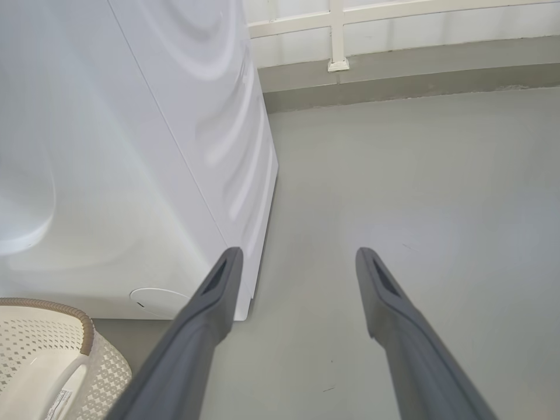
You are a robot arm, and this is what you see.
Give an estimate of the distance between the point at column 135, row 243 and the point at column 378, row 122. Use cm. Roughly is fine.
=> 73
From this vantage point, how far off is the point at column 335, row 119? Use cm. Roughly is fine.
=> 88
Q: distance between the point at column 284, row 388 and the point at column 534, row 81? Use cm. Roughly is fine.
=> 106
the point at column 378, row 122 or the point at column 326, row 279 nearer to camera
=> point at column 326, row 279
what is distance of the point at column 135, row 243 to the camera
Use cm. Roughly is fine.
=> 32
